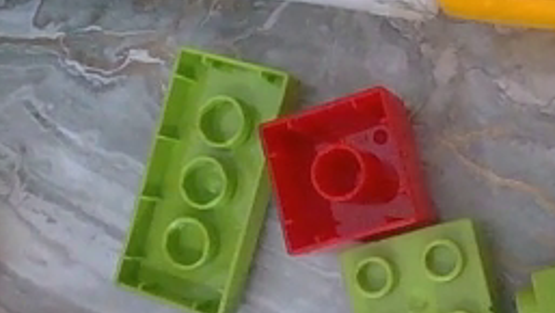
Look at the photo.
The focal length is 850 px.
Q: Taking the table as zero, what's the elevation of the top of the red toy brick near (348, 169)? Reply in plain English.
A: Measured up from the table, the highest point of the red toy brick near (348, 169) is at 2.3cm.
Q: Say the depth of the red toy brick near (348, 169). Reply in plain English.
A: Measured from the camera, the red toy brick near (348, 169) is 19.4cm away.
